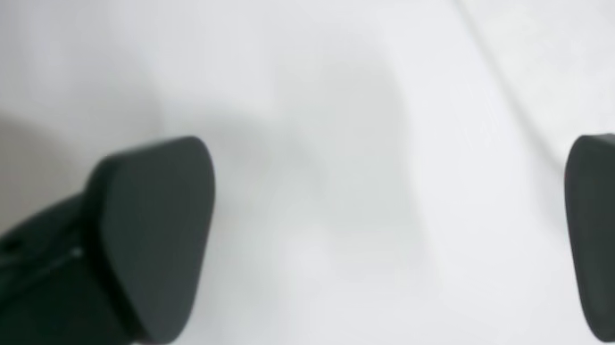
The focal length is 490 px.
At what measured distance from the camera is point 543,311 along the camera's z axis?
179mm

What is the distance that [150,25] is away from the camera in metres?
0.249

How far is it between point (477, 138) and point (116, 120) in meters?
0.160

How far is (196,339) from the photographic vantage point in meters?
0.198

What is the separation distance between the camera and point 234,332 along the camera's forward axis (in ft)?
0.647

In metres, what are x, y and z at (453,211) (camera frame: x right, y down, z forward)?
(0.063, 0.017, 0.201)

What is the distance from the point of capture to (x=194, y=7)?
248 millimetres

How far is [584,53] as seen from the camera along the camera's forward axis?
0.691ft

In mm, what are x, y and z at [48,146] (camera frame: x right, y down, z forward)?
(-107, -10, 232)

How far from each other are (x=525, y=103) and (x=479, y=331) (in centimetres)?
10.4

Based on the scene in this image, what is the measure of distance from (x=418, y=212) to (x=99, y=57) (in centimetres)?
16.2

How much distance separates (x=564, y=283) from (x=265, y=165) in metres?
0.137

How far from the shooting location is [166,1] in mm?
251

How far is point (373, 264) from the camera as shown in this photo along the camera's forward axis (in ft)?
0.652

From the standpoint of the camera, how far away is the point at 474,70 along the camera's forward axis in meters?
0.219

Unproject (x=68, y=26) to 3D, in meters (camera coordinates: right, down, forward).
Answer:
(-0.107, -0.067, 0.252)

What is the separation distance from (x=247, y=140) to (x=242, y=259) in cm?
5.4

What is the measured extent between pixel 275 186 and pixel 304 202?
0.015 meters
